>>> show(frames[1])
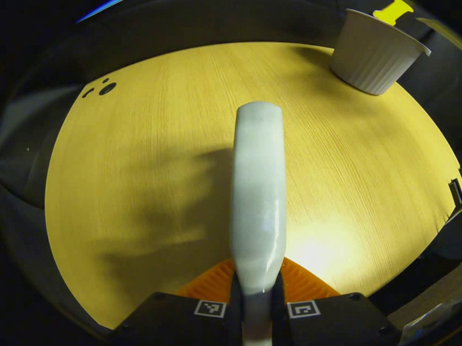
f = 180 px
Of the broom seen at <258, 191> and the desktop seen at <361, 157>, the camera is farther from the desktop.
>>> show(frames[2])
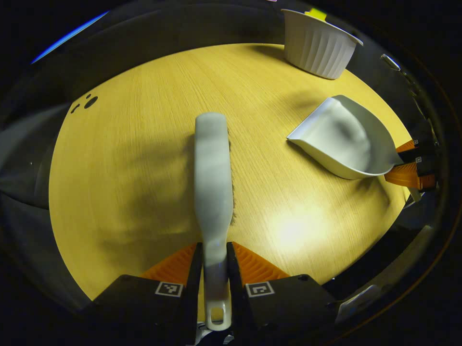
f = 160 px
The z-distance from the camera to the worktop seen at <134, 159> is 21 centimetres.
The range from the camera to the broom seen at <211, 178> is 12 centimetres.
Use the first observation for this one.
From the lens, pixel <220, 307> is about 6 centimetres away.
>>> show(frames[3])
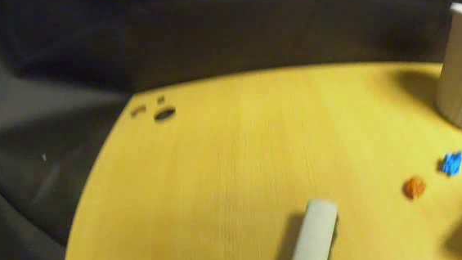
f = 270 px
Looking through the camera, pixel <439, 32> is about 43 centimetres away.
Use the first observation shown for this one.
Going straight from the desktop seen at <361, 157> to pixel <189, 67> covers 40 centimetres.
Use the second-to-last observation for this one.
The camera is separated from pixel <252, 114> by 23 centimetres.
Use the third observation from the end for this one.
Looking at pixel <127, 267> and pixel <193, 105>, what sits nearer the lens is pixel <127, 267>.
